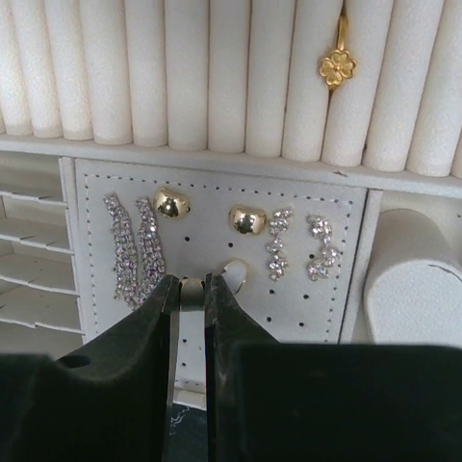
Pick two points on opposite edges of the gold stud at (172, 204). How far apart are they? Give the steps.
Physical size ~ 1.3 cm
Edge pixels: (154, 198), (189, 211)
Apparent size = sqrt((189 - 154)**2 + (211 - 198)**2) = 37 px
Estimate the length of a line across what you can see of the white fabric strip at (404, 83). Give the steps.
Physical size ~ 1.2 cm
Edge pixels: (380, 79), (423, 87)
Apparent size = sqrt((423 - 380)**2 + (87 - 79)**2) = 44 px
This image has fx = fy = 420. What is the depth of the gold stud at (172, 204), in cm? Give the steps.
Depth = focal length * physical size / apparent size = 420 * 1.3 / 37 = 14.8 cm
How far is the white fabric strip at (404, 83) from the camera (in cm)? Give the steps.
Depth = focal length * physical size / apparent size = 420 * 1.2 / 44 = 11.5 cm
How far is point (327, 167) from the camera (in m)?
0.132
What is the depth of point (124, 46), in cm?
13.8
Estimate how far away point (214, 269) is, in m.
0.154
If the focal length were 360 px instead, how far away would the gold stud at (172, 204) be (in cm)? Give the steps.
Depth = focal length * physical size / apparent size = 360 * 1.3 / 37 = 12.6 cm
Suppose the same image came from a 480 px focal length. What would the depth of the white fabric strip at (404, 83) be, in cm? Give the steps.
Depth = focal length * physical size / apparent size = 480 * 1.2 / 44 = 13.1 cm
